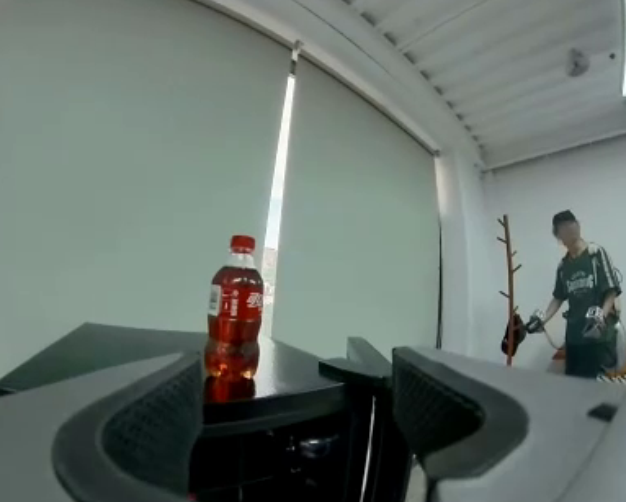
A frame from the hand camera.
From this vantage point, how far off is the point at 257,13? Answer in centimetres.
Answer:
~104.2 centimetres.
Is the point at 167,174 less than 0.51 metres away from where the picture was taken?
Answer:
No.
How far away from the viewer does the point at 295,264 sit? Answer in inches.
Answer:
~45.9 inches.
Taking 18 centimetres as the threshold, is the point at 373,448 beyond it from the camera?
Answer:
Yes.
